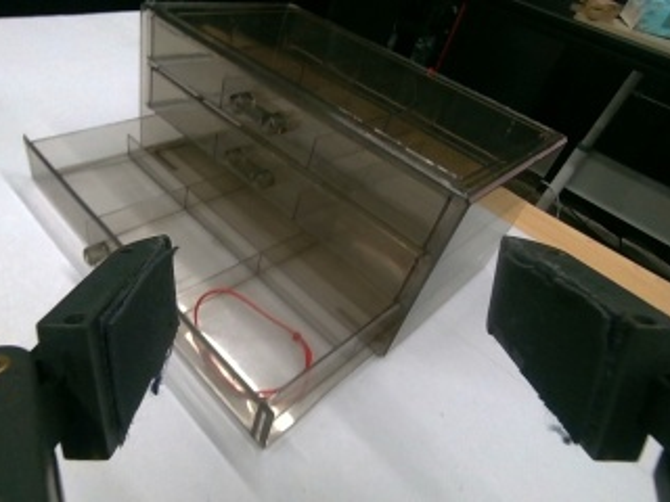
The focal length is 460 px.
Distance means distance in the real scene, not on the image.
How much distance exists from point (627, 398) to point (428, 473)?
14.6 centimetres

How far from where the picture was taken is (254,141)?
0.248m

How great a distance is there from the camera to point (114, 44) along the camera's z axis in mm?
453

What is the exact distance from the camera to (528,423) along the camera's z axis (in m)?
0.236

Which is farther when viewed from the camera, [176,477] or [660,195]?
[660,195]

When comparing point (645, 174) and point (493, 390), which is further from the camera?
point (645, 174)

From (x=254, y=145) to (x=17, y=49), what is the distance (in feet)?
1.039

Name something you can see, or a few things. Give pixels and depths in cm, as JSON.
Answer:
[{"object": "box", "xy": [346, 137], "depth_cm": 21.0}, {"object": "open drawer", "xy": [170, 222], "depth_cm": 27.6}]

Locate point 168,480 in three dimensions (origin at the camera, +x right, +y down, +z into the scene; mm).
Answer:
(-63, 88, 167)

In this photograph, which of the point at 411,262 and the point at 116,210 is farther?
the point at 116,210

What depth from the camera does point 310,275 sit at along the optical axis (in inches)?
9.99

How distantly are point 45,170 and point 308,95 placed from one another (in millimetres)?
158

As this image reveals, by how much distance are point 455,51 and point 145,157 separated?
141.2cm

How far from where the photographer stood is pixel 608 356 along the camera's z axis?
74 mm

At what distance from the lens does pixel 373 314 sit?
9.25 inches

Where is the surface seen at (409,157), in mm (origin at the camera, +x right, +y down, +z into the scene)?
(31, -39, 194)

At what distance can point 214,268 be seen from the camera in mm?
257

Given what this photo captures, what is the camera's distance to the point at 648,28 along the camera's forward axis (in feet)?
3.393
